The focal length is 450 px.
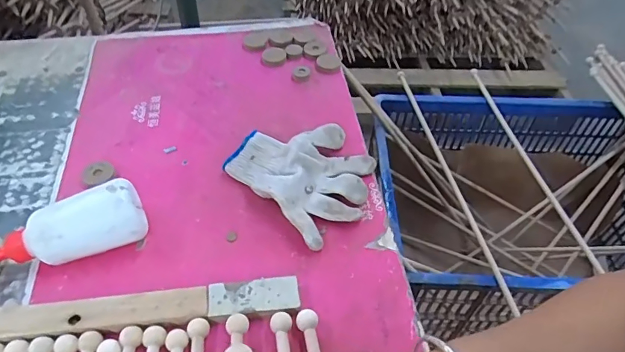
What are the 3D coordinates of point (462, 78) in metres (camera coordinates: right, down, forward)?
(0.500, -0.326, 1.497)

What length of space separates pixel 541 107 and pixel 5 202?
1007 millimetres

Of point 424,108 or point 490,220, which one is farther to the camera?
point 490,220

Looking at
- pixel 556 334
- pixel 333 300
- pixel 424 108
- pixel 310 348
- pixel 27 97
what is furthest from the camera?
pixel 424 108

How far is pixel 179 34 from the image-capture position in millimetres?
685

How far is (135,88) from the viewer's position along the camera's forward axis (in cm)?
61.1

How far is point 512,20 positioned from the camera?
149.2 cm

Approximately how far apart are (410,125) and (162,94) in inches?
24.33

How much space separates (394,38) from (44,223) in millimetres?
1381

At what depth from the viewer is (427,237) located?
3.975 ft

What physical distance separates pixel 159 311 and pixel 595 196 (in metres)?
1.041

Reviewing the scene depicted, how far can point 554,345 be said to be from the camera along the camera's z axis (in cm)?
30.3

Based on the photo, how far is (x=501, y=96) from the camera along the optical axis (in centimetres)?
134.9

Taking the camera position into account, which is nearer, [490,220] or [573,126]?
[573,126]

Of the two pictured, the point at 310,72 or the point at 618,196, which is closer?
the point at 310,72

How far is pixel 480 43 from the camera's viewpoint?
1.531m

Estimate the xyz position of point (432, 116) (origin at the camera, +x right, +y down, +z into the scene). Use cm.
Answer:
(27.6, -13.8, 104.0)

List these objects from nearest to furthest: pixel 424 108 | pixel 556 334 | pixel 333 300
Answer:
1. pixel 556 334
2. pixel 333 300
3. pixel 424 108

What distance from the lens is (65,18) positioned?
1.219 meters

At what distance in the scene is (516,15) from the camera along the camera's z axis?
148.7 centimetres

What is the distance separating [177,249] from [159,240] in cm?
2.1

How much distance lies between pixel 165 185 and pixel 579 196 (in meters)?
0.986

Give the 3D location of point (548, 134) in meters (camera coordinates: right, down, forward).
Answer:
(0.556, -0.099, 1.061)
